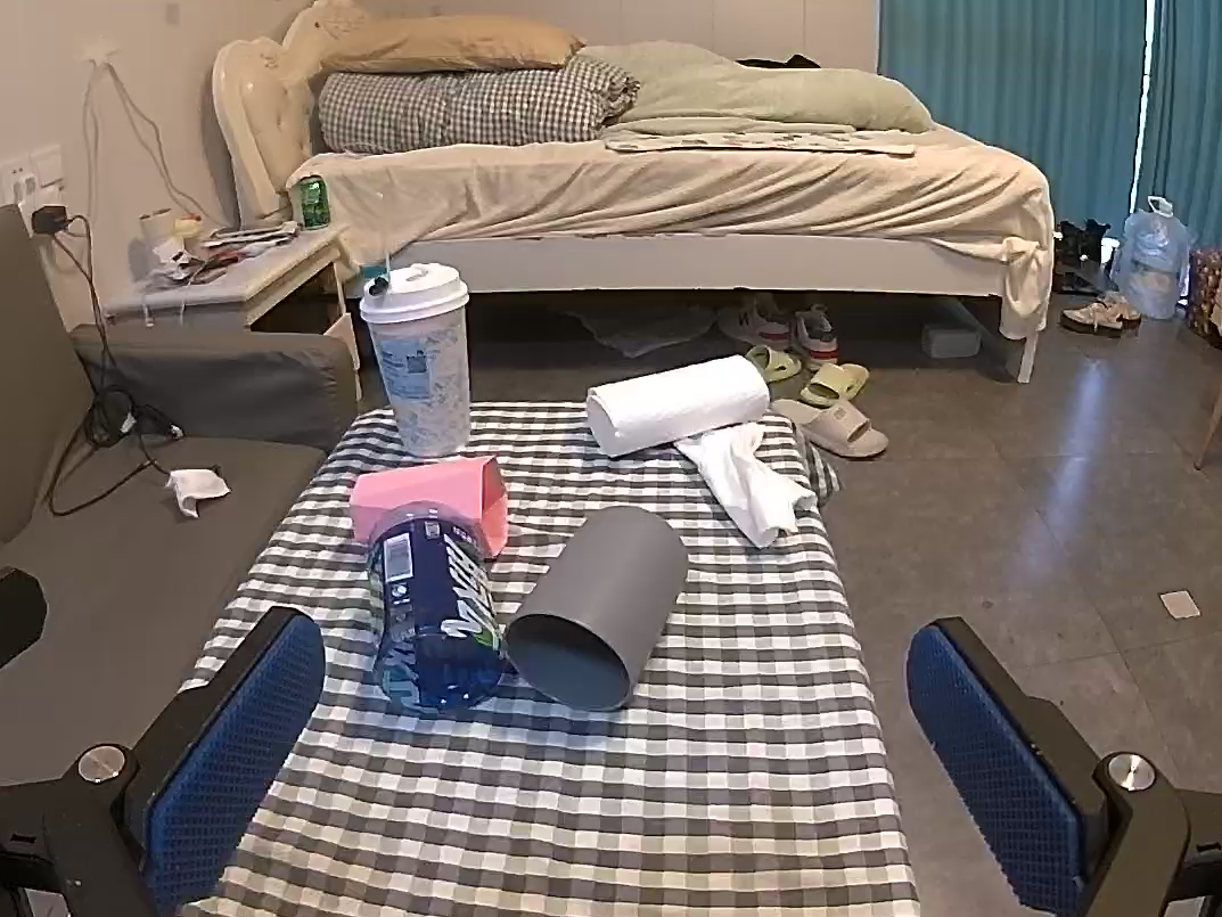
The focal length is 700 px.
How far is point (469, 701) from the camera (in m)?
0.348
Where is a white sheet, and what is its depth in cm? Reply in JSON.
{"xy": [964, 195], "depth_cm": 152.4}
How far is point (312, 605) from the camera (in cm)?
41.6
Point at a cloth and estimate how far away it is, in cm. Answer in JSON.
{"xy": [502, 107], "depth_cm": 169.7}
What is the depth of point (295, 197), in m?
1.671
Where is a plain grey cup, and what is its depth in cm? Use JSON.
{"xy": [604, 596], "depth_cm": 33.9}
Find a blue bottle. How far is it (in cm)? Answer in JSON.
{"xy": [439, 657], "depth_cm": 32.5}
